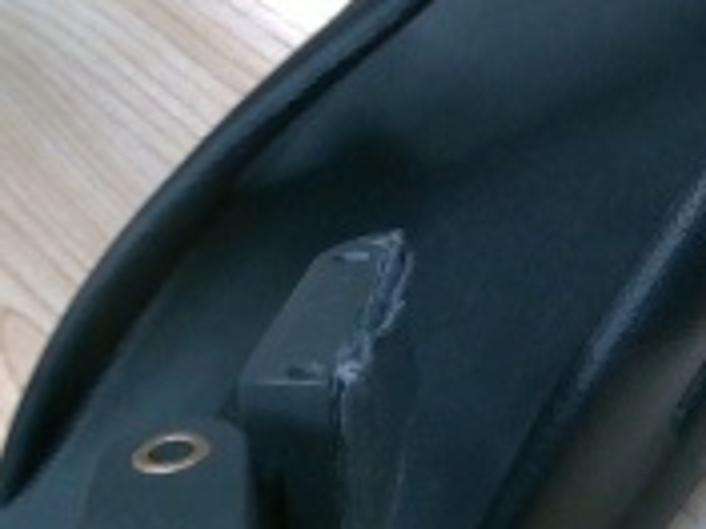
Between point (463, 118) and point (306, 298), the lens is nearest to point (306, 298).
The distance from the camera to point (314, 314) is 8.5cm.
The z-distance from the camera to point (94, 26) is 25.5cm.
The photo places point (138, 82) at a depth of 23.5cm.
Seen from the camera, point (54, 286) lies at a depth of 21.0cm.
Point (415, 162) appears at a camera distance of 18.2cm.
